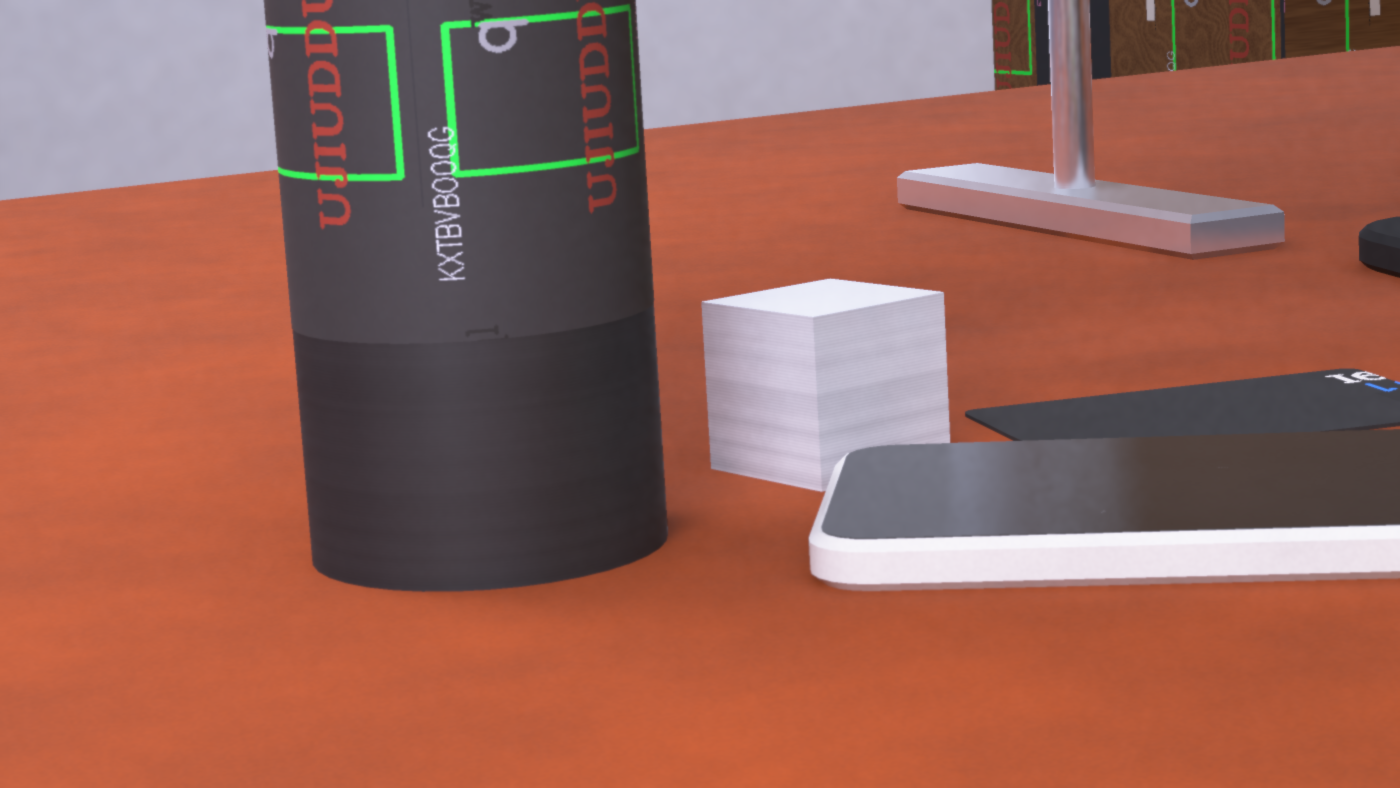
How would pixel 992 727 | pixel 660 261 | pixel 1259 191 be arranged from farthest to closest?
pixel 1259 191
pixel 660 261
pixel 992 727

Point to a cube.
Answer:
(822, 376)

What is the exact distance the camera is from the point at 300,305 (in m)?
0.459

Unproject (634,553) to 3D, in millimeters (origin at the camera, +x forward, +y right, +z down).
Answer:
(464, -11, 26)

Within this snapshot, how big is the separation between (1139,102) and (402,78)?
801 mm

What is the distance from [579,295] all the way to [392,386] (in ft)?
0.107

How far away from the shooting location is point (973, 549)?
43.2cm

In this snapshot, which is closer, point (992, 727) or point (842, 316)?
point (992, 727)

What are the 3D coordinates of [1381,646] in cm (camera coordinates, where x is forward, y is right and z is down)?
(39.2, 9.4, 3.5)

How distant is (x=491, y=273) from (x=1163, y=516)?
0.110m

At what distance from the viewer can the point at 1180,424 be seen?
0.542 meters

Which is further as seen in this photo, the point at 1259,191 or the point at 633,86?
the point at 1259,191

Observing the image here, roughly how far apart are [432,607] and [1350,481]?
147 millimetres

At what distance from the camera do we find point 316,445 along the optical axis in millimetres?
462

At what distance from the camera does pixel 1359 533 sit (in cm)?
42.5

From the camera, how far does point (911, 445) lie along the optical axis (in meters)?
0.501

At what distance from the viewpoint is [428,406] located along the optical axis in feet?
1.464

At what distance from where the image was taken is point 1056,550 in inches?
16.95
